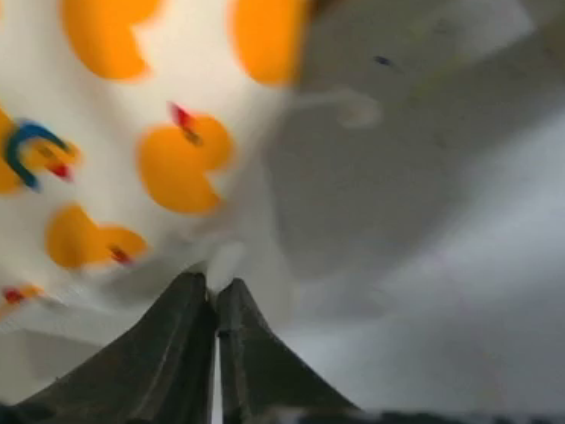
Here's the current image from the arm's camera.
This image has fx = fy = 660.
The spot at (545, 276) or the spot at (11, 269), farther from camera? Use a full sentence.
Given the spot at (545, 276) and the spot at (11, 269), the farther one from the lens is the spot at (545, 276).
Of the spot at (128, 130) and the spot at (294, 167), which is a longer way from the camera? Use a full sentence.
Between the spot at (128, 130) and the spot at (294, 167), the greater distance from the camera belongs to the spot at (294, 167).
Estimate how far from the lens the spot at (5, 61) is. A rough figure will do. Tell me briefly.
The spot at (5, 61) is at a depth of 3 inches.
I'd like the distance from the camera to the spot at (49, 43). A rough figure will do. Tell me briefly.
The spot at (49, 43) sits 3 inches from the camera.
